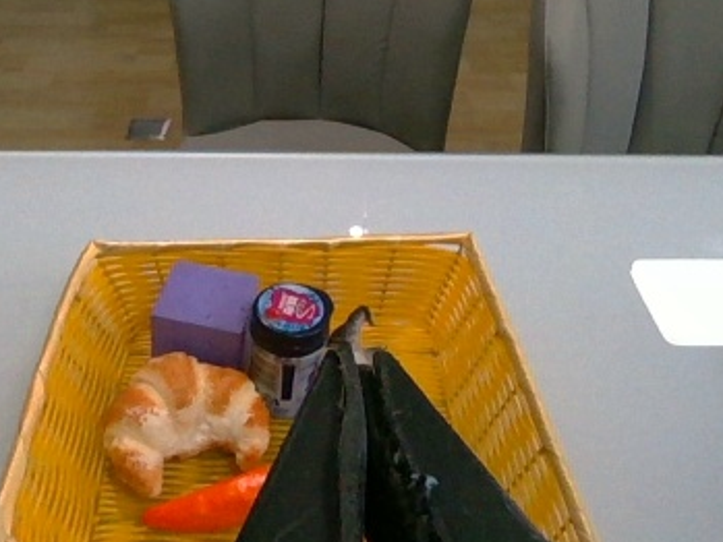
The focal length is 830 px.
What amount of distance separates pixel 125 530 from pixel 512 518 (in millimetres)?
425

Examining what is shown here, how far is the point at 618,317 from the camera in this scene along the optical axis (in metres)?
0.65

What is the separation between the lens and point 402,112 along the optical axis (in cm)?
116.1

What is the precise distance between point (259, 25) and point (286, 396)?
2.463 ft

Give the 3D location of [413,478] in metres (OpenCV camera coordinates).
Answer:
(0.005, 0.019, 0.077)

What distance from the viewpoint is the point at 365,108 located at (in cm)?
119.4

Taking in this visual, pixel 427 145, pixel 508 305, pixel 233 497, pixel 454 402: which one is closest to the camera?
pixel 233 497

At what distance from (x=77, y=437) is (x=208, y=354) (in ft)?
0.30

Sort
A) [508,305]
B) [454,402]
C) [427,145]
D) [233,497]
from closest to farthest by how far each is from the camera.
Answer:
[233,497]
[454,402]
[508,305]
[427,145]

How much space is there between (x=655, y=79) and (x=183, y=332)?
2.660 feet

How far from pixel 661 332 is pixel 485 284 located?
0.17m

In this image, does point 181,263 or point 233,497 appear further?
point 181,263

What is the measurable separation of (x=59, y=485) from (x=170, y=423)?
69 millimetres

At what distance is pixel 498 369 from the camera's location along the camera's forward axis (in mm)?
519

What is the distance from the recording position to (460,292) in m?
0.58

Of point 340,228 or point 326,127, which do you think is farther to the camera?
point 326,127

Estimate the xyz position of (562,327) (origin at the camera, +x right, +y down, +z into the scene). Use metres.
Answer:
(0.147, 0.041, 0.633)

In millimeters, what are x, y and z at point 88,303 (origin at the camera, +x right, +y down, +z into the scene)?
(-180, 21, 533)

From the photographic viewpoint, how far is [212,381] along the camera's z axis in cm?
49.1

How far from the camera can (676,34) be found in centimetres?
105.9

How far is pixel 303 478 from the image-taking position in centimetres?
7.6

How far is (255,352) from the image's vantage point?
1.624ft

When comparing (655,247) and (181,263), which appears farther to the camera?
(655,247)
